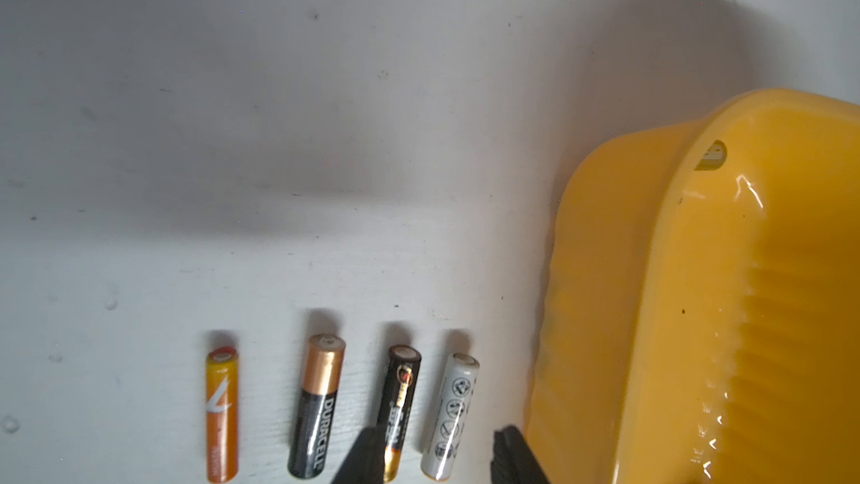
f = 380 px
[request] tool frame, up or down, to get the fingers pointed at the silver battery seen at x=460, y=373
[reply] Move the gripper down.
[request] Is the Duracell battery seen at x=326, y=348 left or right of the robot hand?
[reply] Going by the photo, left.
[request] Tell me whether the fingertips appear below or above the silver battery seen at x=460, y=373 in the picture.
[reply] In the picture, the fingertips are below the silver battery seen at x=460, y=373.
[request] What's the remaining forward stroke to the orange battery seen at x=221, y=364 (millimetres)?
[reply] I'd say 33 millimetres.
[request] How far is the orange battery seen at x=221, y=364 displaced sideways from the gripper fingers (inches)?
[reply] Just about 3.0 inches left.
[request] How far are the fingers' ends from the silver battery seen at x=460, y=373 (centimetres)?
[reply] approx 6.2 centimetres
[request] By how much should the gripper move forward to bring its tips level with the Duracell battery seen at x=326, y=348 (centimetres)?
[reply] Approx. 4.2 centimetres.
